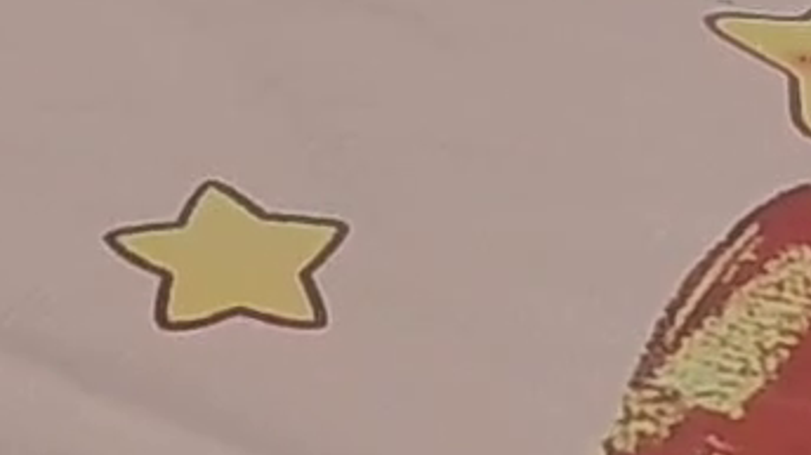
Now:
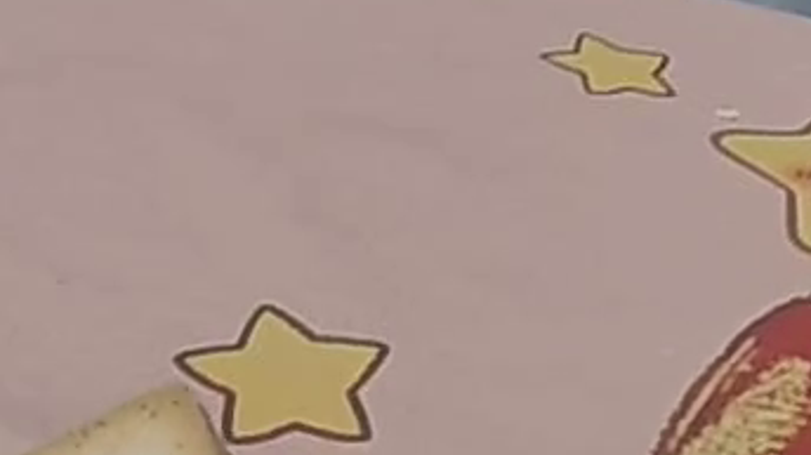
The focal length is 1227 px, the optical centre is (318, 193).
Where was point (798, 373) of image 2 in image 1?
[807, 263]
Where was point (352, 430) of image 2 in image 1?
[304, 315]
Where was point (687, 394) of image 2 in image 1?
[684, 283]
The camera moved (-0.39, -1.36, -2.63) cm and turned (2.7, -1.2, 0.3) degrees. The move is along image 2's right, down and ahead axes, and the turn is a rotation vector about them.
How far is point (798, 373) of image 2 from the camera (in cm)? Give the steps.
Match in image 1: (807, 263)
Lens distortion: too large to triangulate
Depth by eye ≈ 22.9 cm
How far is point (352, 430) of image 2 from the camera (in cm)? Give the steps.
Match in image 1: (304, 315)
Lens distortion: small
With the camera's turn undone = (304, 315) rotated by (-2.7, 1.2, -0.3) degrees = (330, 374)
Parallax in y = 374 − 430 = -56 px
Pixels from centre = 374 − 193 = 181 px
Depth = (focal length × move down − pixels from centre × move ahead) ÷ parallax = (1227 × (-1.36) − 181 × (-2.63)) ÷ (-56) = (-1668.72 − (-476.03)) ÷ (-56) = -1192.69 ÷ (-56) = 21.3 cm
